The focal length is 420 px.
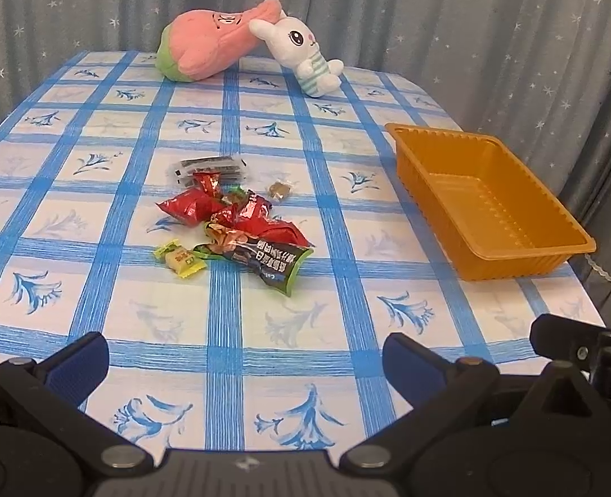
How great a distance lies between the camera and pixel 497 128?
3.980ft

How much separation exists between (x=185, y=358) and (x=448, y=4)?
1.015 metres

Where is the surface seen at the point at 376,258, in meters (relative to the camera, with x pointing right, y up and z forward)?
(0.075, -0.011, 0.442)

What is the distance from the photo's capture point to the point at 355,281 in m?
0.413

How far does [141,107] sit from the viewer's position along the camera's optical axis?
0.602 m

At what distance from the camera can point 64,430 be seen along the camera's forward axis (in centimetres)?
6.1

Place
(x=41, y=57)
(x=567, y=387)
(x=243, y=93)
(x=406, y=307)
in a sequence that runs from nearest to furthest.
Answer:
(x=567, y=387), (x=406, y=307), (x=243, y=93), (x=41, y=57)

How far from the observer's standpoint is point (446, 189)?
583mm

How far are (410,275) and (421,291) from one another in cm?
2.2

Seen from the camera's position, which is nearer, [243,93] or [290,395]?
[290,395]

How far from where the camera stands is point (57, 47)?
0.802 meters

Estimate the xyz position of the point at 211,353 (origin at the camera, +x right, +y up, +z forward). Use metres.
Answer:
(-0.073, -0.083, 0.320)

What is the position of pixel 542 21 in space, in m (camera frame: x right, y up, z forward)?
(0.715, 0.636, 0.953)

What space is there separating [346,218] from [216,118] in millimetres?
271

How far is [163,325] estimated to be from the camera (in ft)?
1.079

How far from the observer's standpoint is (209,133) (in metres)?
0.571

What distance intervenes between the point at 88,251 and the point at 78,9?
2.422 feet

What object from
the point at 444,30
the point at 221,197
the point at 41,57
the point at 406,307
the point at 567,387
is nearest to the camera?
the point at 567,387

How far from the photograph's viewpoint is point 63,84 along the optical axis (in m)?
0.632

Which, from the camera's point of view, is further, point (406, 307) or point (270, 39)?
point (270, 39)

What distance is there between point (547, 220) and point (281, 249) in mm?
373

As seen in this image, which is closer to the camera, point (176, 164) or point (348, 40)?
point (176, 164)

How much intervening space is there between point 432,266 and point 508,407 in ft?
1.231
